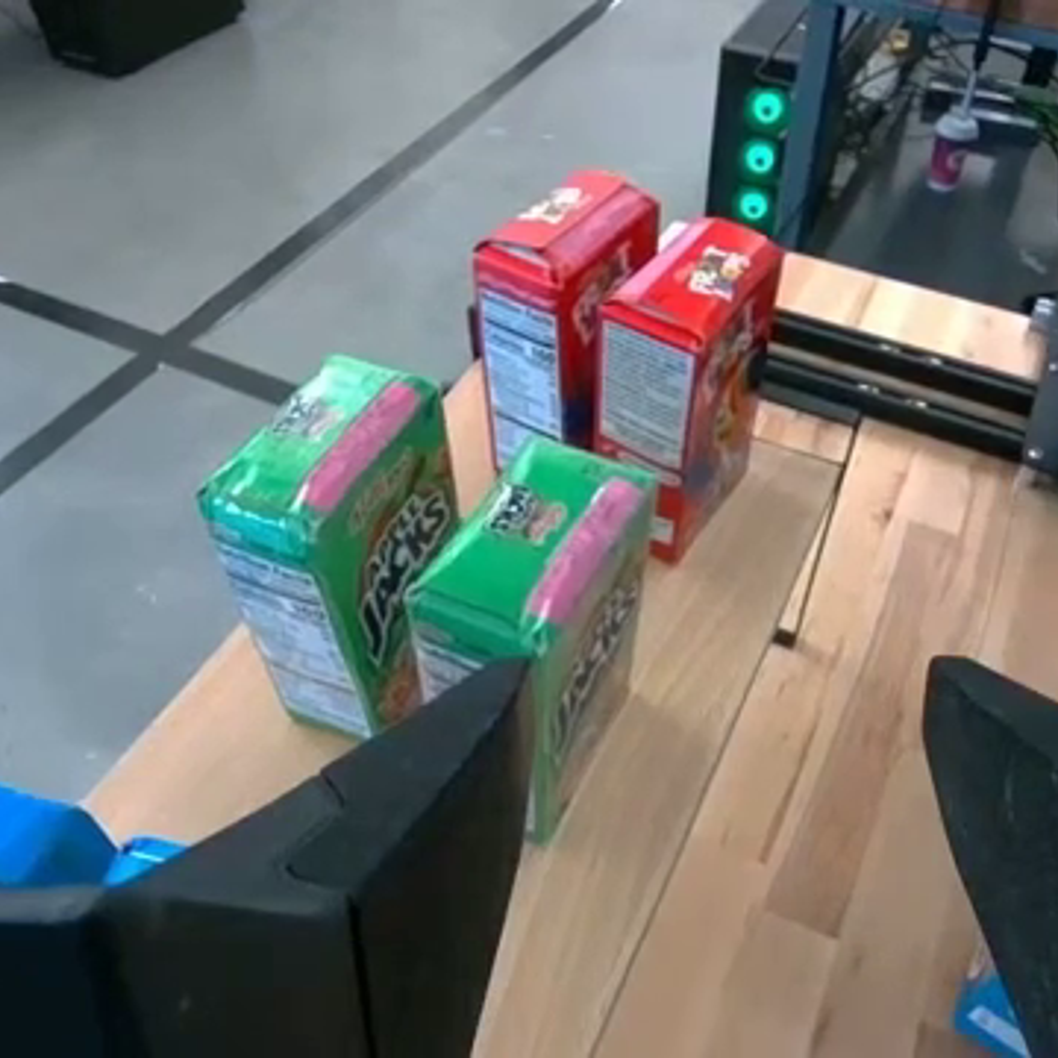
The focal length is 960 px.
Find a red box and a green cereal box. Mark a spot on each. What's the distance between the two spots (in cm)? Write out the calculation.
Red box: pixel (574, 245), depth ~ 35.4 cm
Green cereal box: pixel (327, 504), depth ~ 26.7 cm
Difference across the image ~ 11.7 cm
Depth difference = 35.4 - 26.7 = 8.7 cm
Straight-line distance = sqrt(difference across the image**2 + depth difference**2) = sqrt(11.7**2 + 8.7**2) = 14.6 cm
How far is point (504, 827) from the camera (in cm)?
9.2
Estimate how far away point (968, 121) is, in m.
2.203
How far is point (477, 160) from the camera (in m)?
2.679
